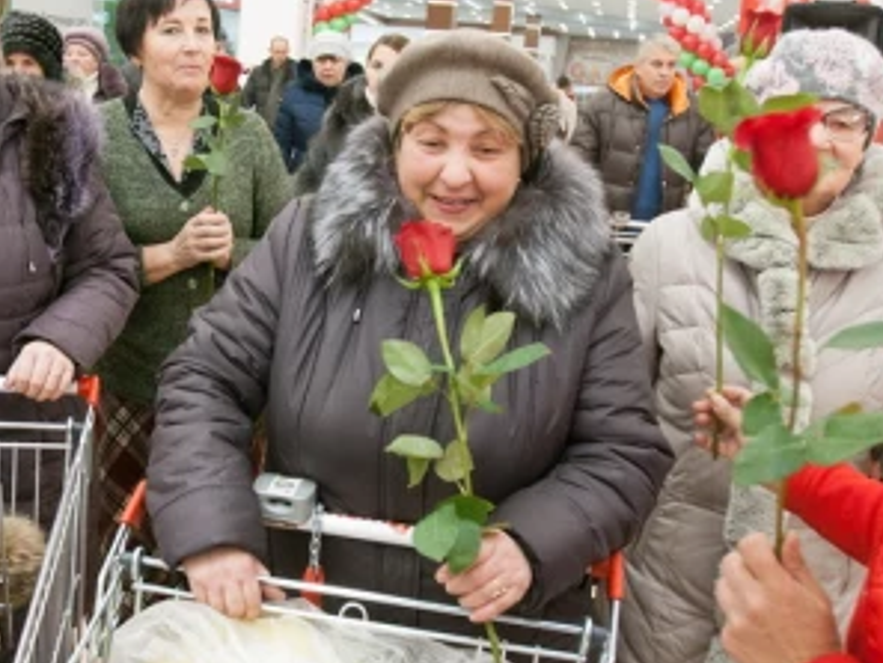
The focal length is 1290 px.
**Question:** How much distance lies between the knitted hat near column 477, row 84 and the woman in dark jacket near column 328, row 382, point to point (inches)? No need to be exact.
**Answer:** 18 in

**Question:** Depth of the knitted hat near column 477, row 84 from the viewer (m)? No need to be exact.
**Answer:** 1.77 m

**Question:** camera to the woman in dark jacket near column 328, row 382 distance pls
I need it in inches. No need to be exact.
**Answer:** 70 in

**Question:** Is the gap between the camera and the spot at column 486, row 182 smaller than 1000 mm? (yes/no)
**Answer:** no

